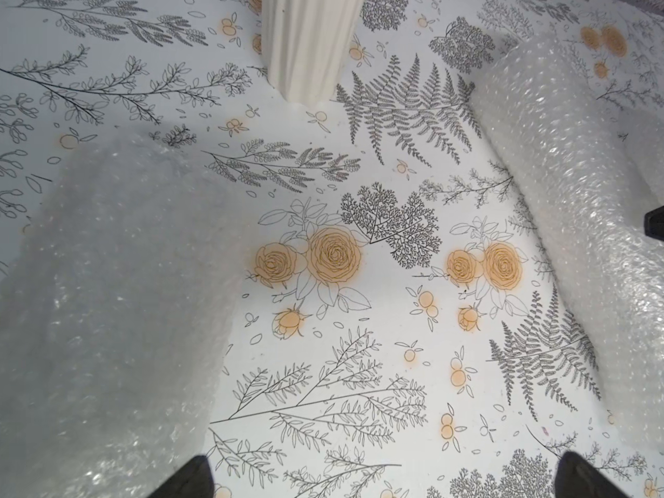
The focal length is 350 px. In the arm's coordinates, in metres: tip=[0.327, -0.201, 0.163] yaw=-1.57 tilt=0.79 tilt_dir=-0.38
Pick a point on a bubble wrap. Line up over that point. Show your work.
Bubble wrap: pixel (79, 403)
Going straight down, the gripper lands at: (301, 410)
Offset right in the picture ≈ -0.094 m
Offset up in the picture ≈ 0.013 m
Picture right, in the arm's axes = (cos(yaw), sin(yaw)) = (cos(-1.57), sin(-1.57)) = (0.001, -1.000)
Picture up, in the arm's axes = (-sin(yaw), cos(yaw)) = (1.000, 0.001)
Move = offset right × picture right + offset up × picture up = -0.094 × (0.001, -1.000) + 0.013 × (1.000, 0.001) = (0.013, 0.094) m
New position = tip + move = (0.327, -0.201) + (0.013, 0.094) = (0.340, -0.107) m
Distance to move = √(0.013² + 0.094²) = 0.095 m
Lined up before the move (within 0.02 m)? 0.095 ≥ 0.02, so no
